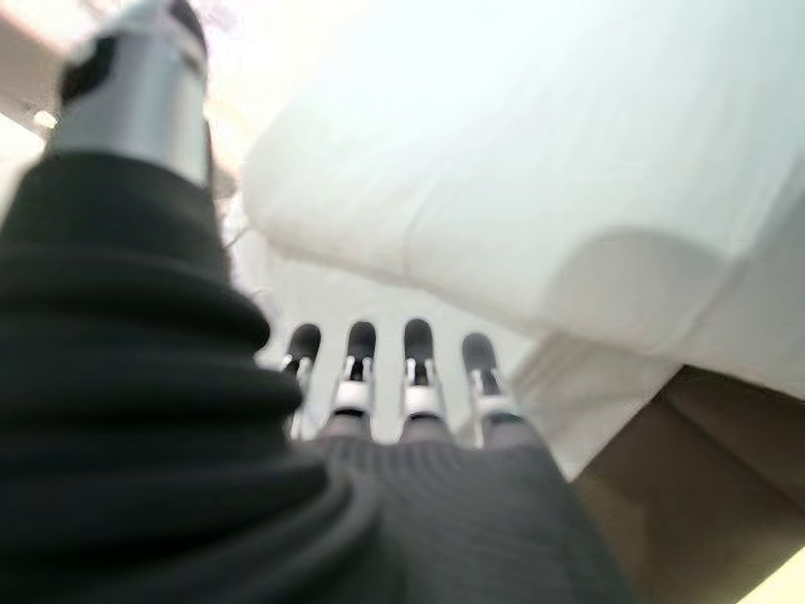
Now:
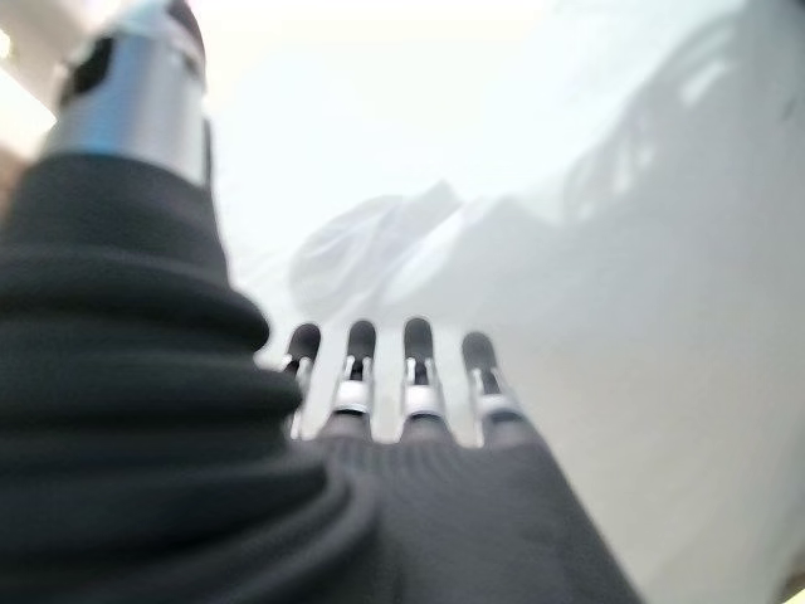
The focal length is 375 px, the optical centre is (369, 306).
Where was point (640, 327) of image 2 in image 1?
[710, 276]
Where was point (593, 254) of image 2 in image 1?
[656, 222]
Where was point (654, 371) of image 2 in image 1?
[729, 310]
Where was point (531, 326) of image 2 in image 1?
[613, 293]
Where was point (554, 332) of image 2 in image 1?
[634, 294]
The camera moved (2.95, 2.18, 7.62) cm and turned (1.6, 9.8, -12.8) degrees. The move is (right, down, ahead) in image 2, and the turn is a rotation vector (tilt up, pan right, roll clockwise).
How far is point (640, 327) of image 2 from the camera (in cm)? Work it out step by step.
Match in image 1: (710, 276)
Lens distortion: small
Without the rotation = (710, 276) rotated by (-1.6, -9.8, 12.8) degrees = (606, 350)
Disparity in x = 606 - 640 = -34 px
Pixels from centre = 606 - 369 = 237 px
Depth = (focal length * move right - pixels from centre * move ahead) / disparity = (375 * 2.95 - 237 * 7.62) / (-34) = (1106.25 - 1805.94) / (-34) = -699.69 / (-34) = 20.6 cm
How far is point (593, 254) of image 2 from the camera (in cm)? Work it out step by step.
Match in image 1: (656, 222)
Lens distortion: small
Without the rotation = (656, 222) rotated by (-1.6, -9.8, 12.8) degrees = (574, 293)
Disparity in y = 293 - 254 = 39 px
Pixels from centre = 293 - 306 = -13 px
Depth = (focal length * move down - pixels from centre * move ahead) / disparity = (375 * 2.18 - (-13) * 7.62) / 39 = (817.5 - (-99.06)) / 39 = 916.56 / 39 = 23.5 cm
